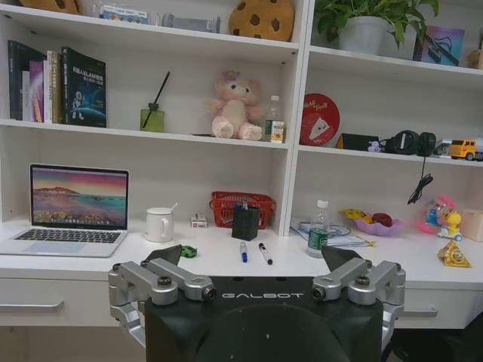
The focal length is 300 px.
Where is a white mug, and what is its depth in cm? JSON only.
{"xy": [158, 224], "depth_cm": 89.0}
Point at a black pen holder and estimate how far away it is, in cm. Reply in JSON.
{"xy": [245, 222], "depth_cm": 98.6}
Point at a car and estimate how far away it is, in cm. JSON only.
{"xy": [188, 251], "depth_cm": 80.6}
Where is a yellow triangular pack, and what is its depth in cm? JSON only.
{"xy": [453, 254], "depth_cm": 93.8}
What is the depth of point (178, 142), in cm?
114.6
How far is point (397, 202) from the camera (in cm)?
136.4
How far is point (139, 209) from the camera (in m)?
1.220
